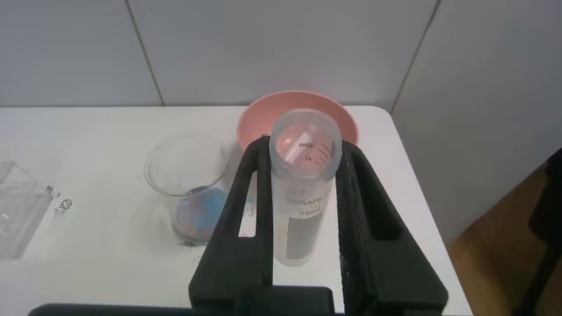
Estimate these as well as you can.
In camera coordinates, the point at [29, 220] has a depth of 33.4 cm.
The point at [513, 106] lies at roughly 51.2 cm from the camera.
Seen from the camera, the point at [425, 132] lies at a depth of 56.0 cm.
The camera sees the point at [335, 17] at a depth of 38.4 cm.
The range from the camera to the point at [118, 61] is 42.0 cm.
The point at [162, 114] lies at roughly 47.2 cm from the camera.
